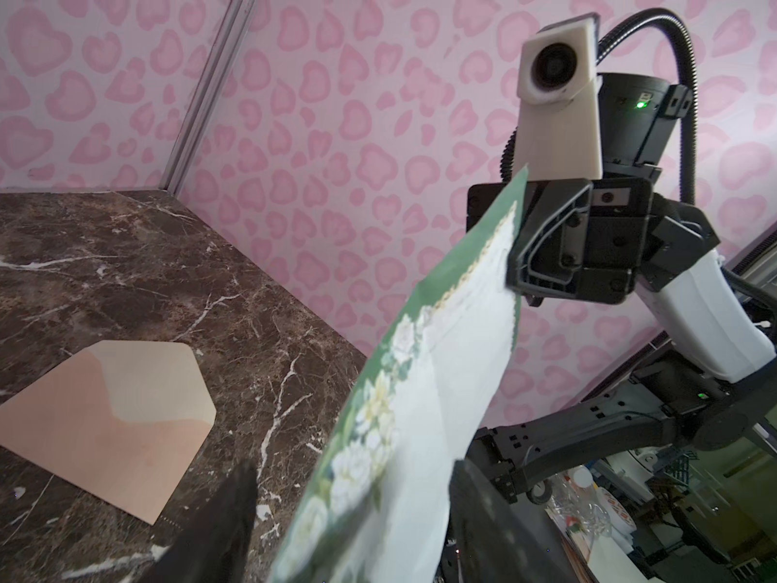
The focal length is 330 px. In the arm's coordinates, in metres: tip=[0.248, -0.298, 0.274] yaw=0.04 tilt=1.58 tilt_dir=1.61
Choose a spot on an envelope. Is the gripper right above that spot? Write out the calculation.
Envelope: at (100, 414)
Where the gripper would land: (349, 479)
Error right in the image ~ -0.116 m
Error up in the image ~ 0.182 m
Image right, in the arm's axes = (cos(yaw), sin(yaw)) = (cos(0.04), sin(0.04)) = (0.999, 0.040)
Image up, in the arm's axes = (-sin(yaw), cos(yaw)) = (-0.040, 0.999)
Move = error right * image right + error up * image up = -0.116 * (0.999, 0.040) + 0.182 * (-0.040, 0.999) = (-0.123, 0.177) m
Goal = tip + move = (0.248, -0.298) + (-0.123, 0.177) = (0.125, -0.121) m
Length of the move = sqrt((-0.123)**2 + 0.177**2) = 0.216 m
Lined up (within 0.02 m)? 0.216 >= 0.02, so no
